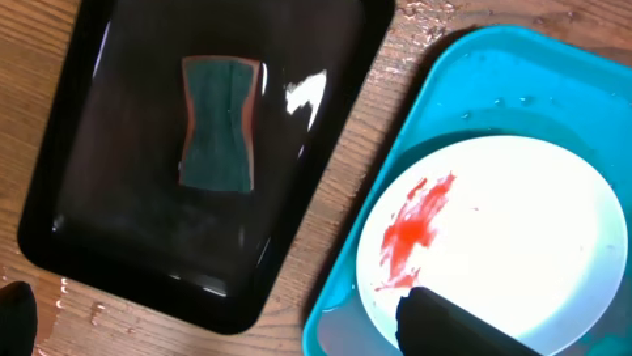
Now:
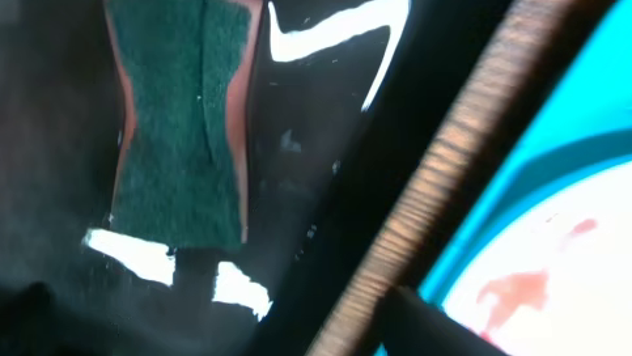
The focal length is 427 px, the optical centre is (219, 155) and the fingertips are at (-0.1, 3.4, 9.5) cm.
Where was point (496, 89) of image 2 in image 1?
[381, 119]
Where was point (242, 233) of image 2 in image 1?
[251, 184]
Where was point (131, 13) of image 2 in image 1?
[195, 69]
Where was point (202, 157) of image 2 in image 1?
[229, 142]
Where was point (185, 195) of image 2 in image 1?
[221, 162]
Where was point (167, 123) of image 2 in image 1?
[212, 123]
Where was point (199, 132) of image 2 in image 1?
[228, 128]
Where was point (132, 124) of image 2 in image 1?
[192, 125]
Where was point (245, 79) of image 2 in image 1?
[252, 101]
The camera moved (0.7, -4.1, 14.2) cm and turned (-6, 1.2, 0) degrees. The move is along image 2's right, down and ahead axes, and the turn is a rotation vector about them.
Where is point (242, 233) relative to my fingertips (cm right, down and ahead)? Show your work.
Same point in image 1: (251, 184)
Lens distortion: small
Corrected for the turn = (251, 184) rotated by (6, -1.2, 0) degrees = (242, 139)
Shift in y = 139 - 233 = -94 px
Pixels from centre = 139 - 155 = -16 px
Depth = (focal length · move down - pixels from centre · move ahead) / shift = (427 · (-4.1) - (-16) · 14.2) / (-94) = (-1750.7 - (-227.2)) / (-94) = -1523.5 / (-94) = 16.2 cm
Right of the camera = (x - centre x) · depth / focal length = (242 - 219) · 16.2 / 427 = 0.9 cm
Down from the camera = (y - centre y) · depth / focal length = (233 - 155) · 16.2 / 427 = 3.0 cm
From the fingertips = (right, down, depth) - fingertips = (0.9, 3.0, 16.2) - (-0.1, 3.4, 9.5) = (1.0, -0.4, 6.7) cm
Between the fingers? no
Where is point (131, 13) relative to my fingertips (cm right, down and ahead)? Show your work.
Same point in image 1: (195, 69)
Lens distortion: small
Corrected for the turn = (195, 69) rotated by (6, -1.2, 0) degrees = (185, 21)
Shift in x = 185 - 131 = 54 px
Pixels from centre = 185 - 219 = -34 px
Depth = (focal length · move right - pixels from centre · move ahead) / shift = (427 · 0.7 - (-34) · 14.2) / 54 = (298.9 - (-482.8)) / 54 = 781.7 / 54 = 14.5 cm
Right of the camera = (x - centre x) · depth / focal length = (131 - 219) · 14.5 / 427 = -3.0 cm
Down from the camera = (y - centre y) · depth / focal length = (13 - 155) · 14.5 / 427 = -4.8 cm
From the fingertips = (right, down, depth) - fingertips = (-3.0, -4.8, 14.5) - (-0.1, 3.4, 9.5) = (-2.9, -8.2, 5.0) cm
Between the fingers? no
